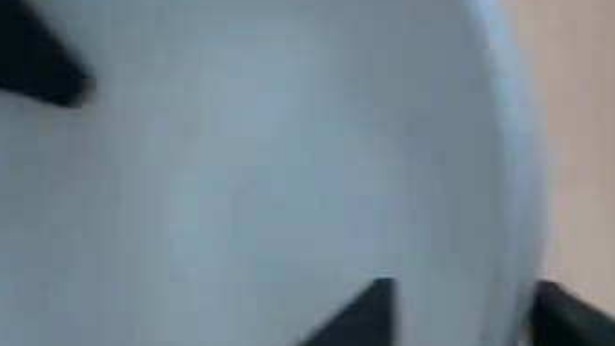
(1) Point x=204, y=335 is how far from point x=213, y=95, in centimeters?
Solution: Straight line: 5.8 cm.
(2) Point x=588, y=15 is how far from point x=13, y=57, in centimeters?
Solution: Straight line: 23.8 cm.
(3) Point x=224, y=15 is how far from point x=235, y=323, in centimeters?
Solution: Straight line: 7.8 cm.
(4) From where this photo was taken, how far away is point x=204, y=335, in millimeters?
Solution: Point x=204, y=335 sits about 144 mm away.
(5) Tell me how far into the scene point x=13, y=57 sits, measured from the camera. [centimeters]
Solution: The camera is 16.3 cm from point x=13, y=57.
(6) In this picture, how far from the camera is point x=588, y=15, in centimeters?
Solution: I'd say 27.1 cm.
